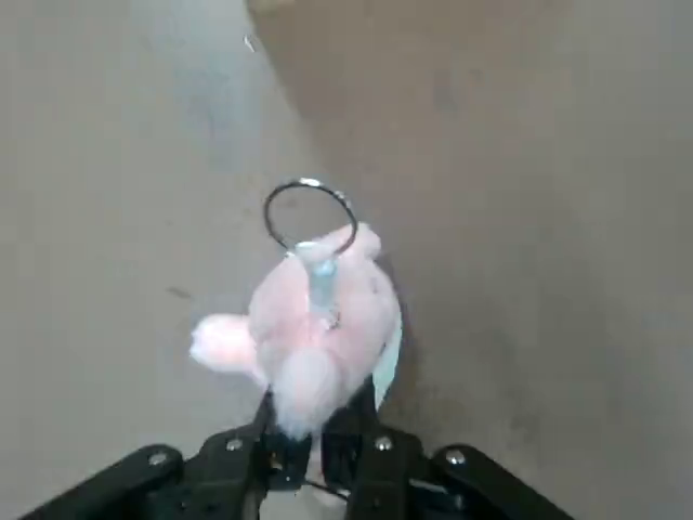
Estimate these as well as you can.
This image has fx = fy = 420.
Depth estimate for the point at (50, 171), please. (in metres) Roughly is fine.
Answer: approx. 0.33 metres
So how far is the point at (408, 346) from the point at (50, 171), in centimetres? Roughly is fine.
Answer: approx. 31 centimetres
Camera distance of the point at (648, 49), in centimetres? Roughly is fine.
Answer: approx. 35 centimetres
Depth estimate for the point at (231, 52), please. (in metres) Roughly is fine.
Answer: approx. 0.35 metres
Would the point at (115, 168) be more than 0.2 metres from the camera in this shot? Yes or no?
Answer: yes
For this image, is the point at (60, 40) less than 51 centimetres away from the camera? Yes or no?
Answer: yes
